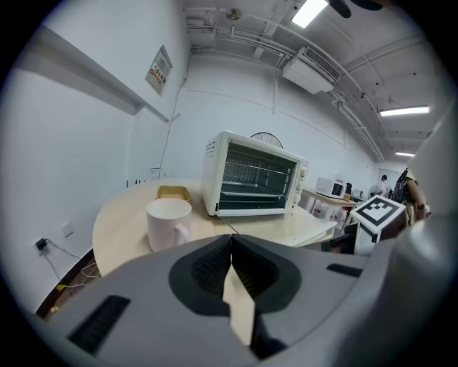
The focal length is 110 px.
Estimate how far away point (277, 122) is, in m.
1.781
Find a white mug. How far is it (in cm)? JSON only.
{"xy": [167, 222], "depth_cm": 14.4}
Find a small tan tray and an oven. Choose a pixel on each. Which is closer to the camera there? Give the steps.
Small tan tray: pixel (174, 191), depth ≈ 43.2 cm
Oven: pixel (254, 182), depth ≈ 62.8 cm
Compare the depths: 43.2 < 62.8
Closer to the camera: small tan tray
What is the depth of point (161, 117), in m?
1.281
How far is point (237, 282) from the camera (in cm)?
14.2
